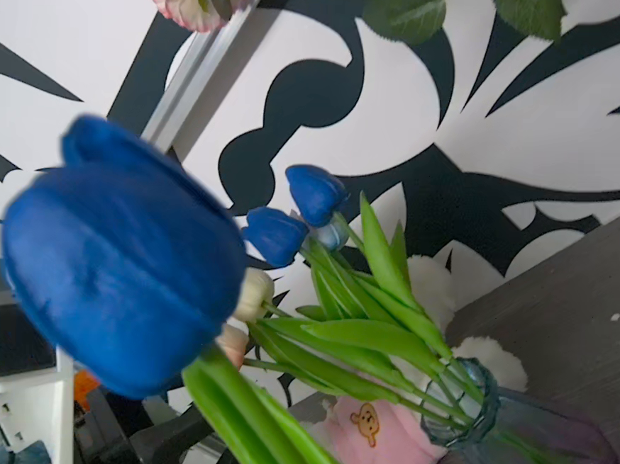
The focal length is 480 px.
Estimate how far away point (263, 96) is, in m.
0.50
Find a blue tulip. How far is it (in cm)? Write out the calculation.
Position in the image: (277, 233)
Endpoints: (247, 223), (298, 249)
Apparent size = sqrt((298 - 247)^2 + (249 - 223)^2) = 57 px
Real size: about 3.8 cm
Depth = focal length * real size / apparent size = 480 * 3.8 / 57 = 32.0 cm
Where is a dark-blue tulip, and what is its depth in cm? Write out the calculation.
Position in the image: (316, 189)
Endpoints: (306, 164), (331, 217)
Apparent size = sqrt((331 - 306)^2 + (217 - 164)^2) = 59 px
Real size: about 3.7 cm
Depth = focal length * real size / apparent size = 480 * 3.7 / 59 = 30.1 cm
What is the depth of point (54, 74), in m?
0.51
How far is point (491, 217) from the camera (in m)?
0.54
